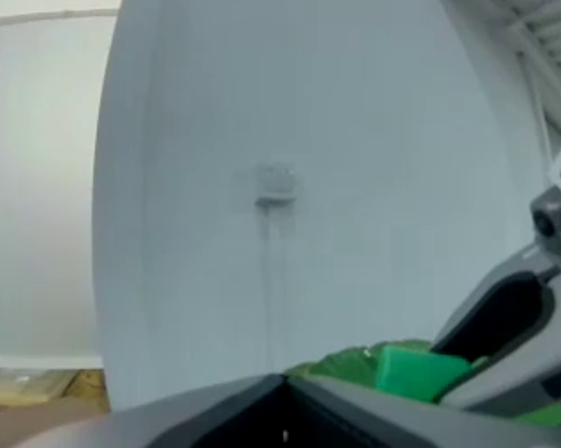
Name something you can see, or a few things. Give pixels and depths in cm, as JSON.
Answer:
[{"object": "bottle", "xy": [411, 375], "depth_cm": 13.8}]

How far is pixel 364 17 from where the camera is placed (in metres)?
0.763

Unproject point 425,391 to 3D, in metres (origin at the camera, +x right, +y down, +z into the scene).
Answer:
(0.087, 0.098, 0.132)

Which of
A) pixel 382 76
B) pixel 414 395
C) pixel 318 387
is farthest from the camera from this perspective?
pixel 382 76

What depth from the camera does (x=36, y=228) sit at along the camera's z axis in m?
0.638

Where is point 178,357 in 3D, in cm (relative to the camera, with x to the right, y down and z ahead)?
(-20.2, 26.2, 47.7)

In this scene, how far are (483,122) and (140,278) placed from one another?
1.384 metres

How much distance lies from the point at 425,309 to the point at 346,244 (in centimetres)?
36.5

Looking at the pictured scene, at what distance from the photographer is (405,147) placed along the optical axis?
771mm

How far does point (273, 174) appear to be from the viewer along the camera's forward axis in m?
0.571

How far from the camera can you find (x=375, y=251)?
691mm

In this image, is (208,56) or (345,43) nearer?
(208,56)

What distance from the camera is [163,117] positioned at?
1.674ft

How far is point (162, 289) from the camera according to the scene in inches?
18.91

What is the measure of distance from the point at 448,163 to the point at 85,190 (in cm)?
118.5

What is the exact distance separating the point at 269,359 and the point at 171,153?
48.4 cm

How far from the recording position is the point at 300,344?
0.587 meters

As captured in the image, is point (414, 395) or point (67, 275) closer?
point (414, 395)
